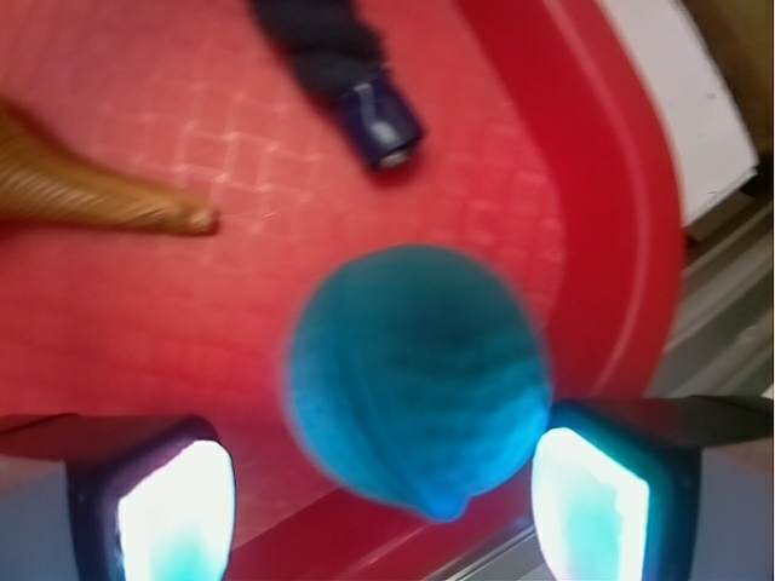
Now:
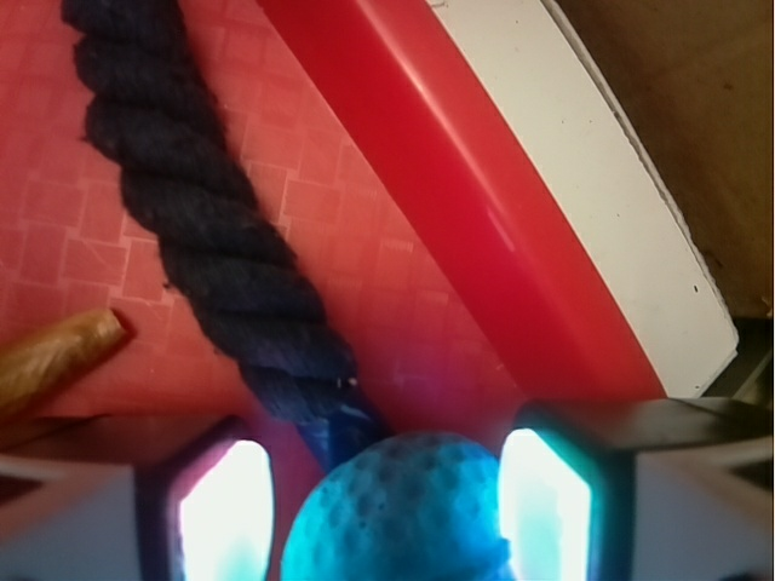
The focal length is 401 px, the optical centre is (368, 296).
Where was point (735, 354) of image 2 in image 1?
[753, 173]
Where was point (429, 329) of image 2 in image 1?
[448, 58]
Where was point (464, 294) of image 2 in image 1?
[482, 29]
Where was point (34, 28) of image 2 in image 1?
out of view
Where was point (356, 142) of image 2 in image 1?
out of view
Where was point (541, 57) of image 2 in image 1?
out of view
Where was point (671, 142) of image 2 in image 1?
out of view
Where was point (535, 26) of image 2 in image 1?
out of view
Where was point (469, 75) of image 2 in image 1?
out of view
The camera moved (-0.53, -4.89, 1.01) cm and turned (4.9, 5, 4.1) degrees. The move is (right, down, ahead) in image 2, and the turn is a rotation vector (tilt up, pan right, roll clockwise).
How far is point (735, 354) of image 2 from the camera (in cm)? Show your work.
In image 1: (753, 173)
Lens distortion: too large to triangulate
Depth ≈ 10.1 cm
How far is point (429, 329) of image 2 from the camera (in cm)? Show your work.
In image 1: (448, 58)
Lens distortion: small
Corrected for the turn = (448, 58) rotated by (-4.9, -5, -4.1) degrees = (394, 101)
Disparity in y = 101 - 329 = -228 px
Pixels from centre = 101 - 296 = -195 px
Depth = (focal length × move down - pixels from centre × move ahead) / disparity = (401 × (-4.89) - (-195) × 1.01) / (-228) = (-1960.89 - (-196.95)) / (-228) = -1763.94 / (-228) = 7.7 cm
